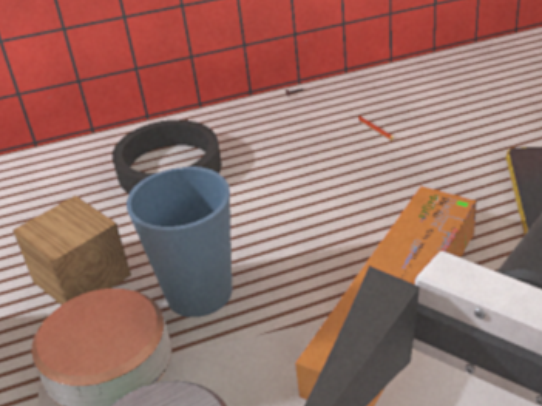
The cup @ [189, 249] lies at roughly 554 millimetres from the camera.
The extra depth of the surface at [300, 51] over the surface at [206, 235] is 361 millimetres.
The surface at [482, 290] has a depth from the camera of 343 millimetres.
